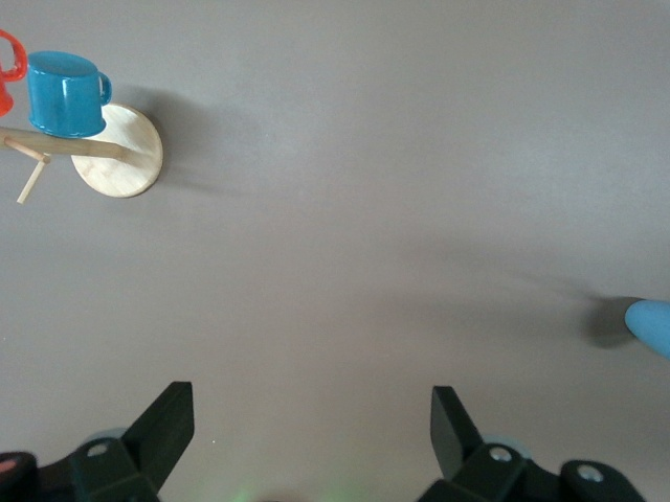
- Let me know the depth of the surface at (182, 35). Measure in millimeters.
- From where the picture was taken, the surface at (182, 35) is about 554 mm away.
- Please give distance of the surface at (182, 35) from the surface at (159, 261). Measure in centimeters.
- The direct distance between the surface at (182, 35) and the surface at (159, 261) works out to 32.5 cm.
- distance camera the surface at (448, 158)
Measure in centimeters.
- In this image, the depth of the surface at (448, 158) is roughly 57.5 cm.
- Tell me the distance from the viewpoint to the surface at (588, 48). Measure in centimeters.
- Relative to the camera, the surface at (588, 48) sits at a depth of 54.2 cm.
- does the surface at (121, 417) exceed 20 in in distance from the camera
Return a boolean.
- true
